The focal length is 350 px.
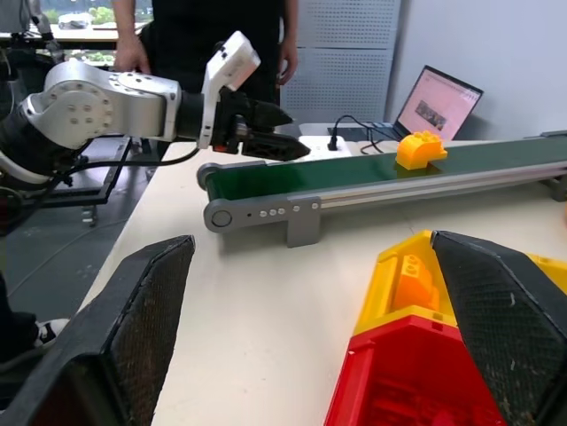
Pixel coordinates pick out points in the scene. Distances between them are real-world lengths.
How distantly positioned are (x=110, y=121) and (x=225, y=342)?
22.8 cm

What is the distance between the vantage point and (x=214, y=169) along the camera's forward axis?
0.451 m

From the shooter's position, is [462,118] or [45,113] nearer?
[45,113]

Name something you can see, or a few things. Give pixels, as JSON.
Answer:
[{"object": "person", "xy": [213, 31]}]

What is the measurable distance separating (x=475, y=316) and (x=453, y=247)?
0.76 inches

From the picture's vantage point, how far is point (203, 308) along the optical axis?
1.140 feet

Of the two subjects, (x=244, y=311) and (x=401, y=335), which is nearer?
(x=401, y=335)

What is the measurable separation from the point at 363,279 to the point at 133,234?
28.9 centimetres

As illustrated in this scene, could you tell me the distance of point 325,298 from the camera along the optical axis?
361mm

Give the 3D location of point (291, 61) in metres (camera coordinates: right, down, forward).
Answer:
(0.038, -0.465, 1.072)

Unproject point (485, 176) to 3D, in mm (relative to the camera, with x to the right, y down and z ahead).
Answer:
(289, -51, 482)

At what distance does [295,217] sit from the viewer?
40.8 centimetres

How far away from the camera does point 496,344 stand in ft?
0.240

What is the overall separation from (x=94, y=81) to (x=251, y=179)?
0.197 m

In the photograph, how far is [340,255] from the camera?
42.0 centimetres

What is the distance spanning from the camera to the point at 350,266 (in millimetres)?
403

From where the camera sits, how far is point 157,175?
583mm

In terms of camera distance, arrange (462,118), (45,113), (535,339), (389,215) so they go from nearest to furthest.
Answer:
(535,339) → (45,113) → (389,215) → (462,118)
